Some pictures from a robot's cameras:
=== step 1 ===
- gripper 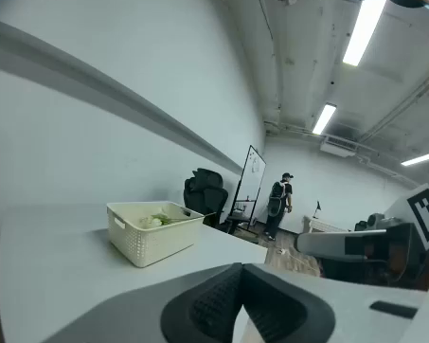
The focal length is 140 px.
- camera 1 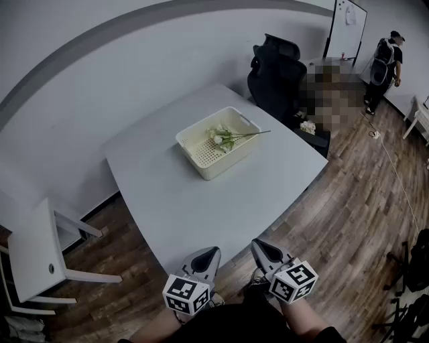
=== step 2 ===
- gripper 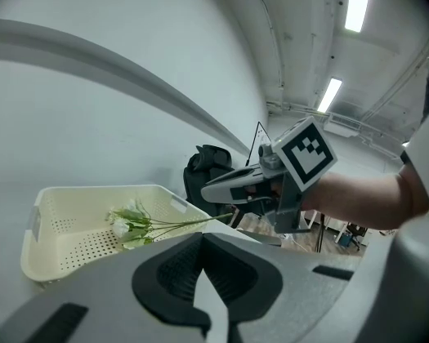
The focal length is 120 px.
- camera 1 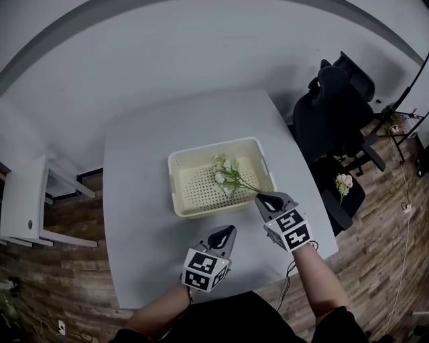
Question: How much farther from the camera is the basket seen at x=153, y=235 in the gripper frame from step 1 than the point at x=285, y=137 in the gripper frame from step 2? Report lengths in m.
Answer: 0.27 m

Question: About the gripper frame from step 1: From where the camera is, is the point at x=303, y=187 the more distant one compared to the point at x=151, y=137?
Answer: yes

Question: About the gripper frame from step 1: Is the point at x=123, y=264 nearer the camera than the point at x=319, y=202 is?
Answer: yes

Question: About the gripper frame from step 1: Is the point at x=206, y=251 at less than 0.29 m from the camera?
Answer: no

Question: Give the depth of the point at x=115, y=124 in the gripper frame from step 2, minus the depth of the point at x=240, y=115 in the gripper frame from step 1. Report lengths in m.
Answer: -1.82 m

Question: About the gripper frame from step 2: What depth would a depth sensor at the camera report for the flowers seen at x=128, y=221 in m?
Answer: 0.24 m

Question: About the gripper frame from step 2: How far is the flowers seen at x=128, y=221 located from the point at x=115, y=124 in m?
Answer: 0.75 m

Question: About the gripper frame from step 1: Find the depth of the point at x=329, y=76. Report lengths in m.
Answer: 1.86 m

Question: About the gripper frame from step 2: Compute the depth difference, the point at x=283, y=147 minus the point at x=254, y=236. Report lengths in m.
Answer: -0.45 m

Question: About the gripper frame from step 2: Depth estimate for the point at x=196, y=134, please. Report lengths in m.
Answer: 1.38 m

